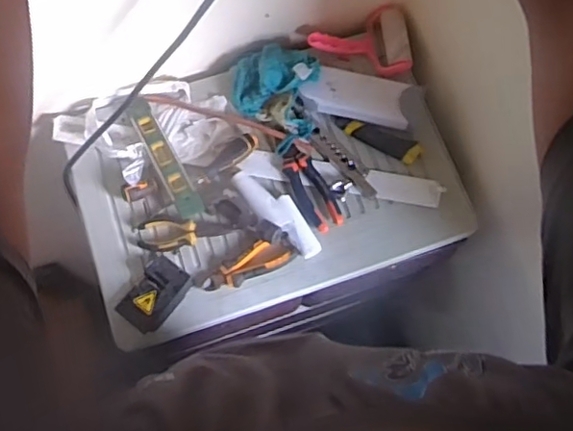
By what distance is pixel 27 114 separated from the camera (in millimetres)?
360

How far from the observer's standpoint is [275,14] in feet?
2.997

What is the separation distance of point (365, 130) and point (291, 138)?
4.92 inches

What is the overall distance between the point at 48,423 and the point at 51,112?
0.492 metres

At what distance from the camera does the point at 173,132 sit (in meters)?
0.940

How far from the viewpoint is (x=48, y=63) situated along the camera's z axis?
2.944ft

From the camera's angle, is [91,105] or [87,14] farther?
[91,105]

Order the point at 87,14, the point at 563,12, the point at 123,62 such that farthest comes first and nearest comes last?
the point at 123,62, the point at 87,14, the point at 563,12

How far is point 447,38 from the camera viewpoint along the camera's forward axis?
3.032 feet

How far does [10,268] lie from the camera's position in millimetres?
319

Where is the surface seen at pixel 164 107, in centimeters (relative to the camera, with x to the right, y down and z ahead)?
(-20.1, -17.8, 96.0)

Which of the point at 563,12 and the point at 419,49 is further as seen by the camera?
the point at 419,49

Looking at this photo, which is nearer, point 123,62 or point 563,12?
point 563,12

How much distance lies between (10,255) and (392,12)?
2.683 feet

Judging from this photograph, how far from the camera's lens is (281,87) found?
2.996ft

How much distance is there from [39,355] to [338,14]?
72.0 cm

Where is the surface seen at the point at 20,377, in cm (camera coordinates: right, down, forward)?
(-40.1, 24.4, 87.7)

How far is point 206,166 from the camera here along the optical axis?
3.050 feet

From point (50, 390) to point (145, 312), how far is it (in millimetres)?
197

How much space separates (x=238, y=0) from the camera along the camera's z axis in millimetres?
889

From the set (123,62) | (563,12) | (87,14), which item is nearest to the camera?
(563,12)

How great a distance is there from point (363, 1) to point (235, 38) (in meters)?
0.239

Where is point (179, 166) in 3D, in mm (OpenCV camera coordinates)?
(-168, -76, 910)
